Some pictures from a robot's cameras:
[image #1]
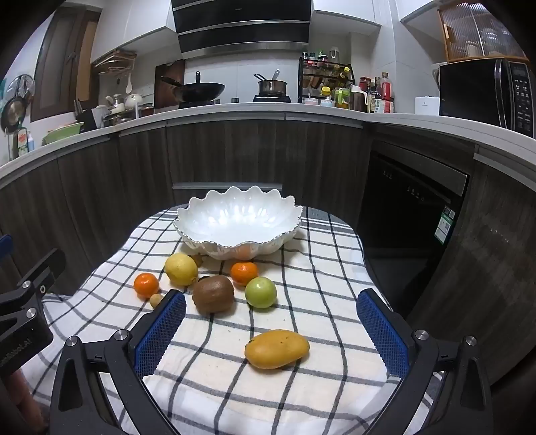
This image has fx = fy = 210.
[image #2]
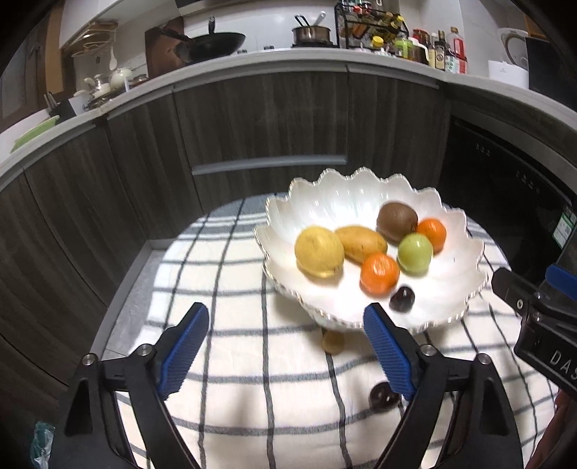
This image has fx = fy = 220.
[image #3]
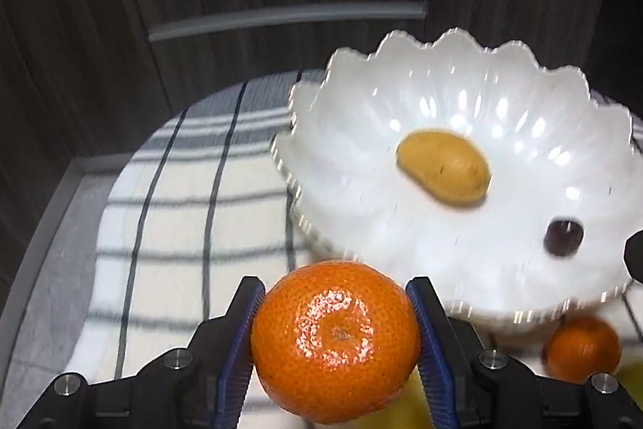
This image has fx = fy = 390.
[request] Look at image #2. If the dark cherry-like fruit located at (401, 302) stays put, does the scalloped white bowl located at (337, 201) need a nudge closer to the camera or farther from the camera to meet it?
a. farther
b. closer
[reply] b
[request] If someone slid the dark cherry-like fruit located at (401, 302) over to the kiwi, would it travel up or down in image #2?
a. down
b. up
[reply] b
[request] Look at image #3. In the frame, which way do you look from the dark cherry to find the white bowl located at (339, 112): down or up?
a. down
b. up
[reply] b
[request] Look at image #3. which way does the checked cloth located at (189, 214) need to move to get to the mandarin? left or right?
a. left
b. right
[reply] b
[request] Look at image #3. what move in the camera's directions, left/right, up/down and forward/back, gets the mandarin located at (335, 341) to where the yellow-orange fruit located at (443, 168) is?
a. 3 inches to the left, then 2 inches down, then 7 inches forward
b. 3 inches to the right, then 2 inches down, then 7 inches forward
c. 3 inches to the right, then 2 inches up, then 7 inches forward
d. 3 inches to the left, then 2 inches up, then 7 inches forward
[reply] c
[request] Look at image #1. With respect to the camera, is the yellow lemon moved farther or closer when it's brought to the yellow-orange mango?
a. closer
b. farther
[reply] a
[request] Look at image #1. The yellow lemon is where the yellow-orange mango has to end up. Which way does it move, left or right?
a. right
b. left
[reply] b
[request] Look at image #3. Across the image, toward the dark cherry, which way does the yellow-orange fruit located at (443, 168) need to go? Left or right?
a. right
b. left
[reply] a
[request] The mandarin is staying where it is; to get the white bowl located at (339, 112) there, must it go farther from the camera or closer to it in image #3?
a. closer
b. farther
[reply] a
